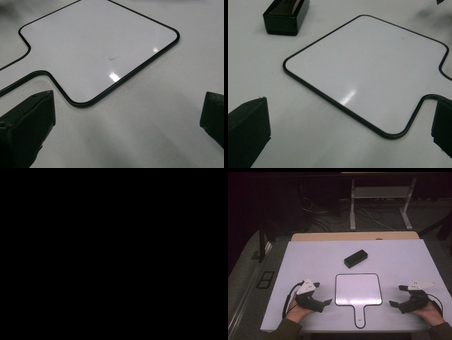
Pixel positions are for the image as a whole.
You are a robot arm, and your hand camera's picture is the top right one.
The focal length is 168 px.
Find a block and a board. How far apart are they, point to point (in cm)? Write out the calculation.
Block: at (286, 15), depth ≈ 24.1 cm
Board: at (365, 61), depth ≈ 22.1 cm
Offset across the image ≈ 13.2 cm
Depth offset = 24.1 − 22.1 = 2.0 cm
Distance = √(offset across the image² + depth offset²) = √(13.2² + 2.0²) = 13.4 cm
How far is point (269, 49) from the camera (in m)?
0.231
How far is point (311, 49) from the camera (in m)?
0.233
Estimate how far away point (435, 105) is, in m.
0.181
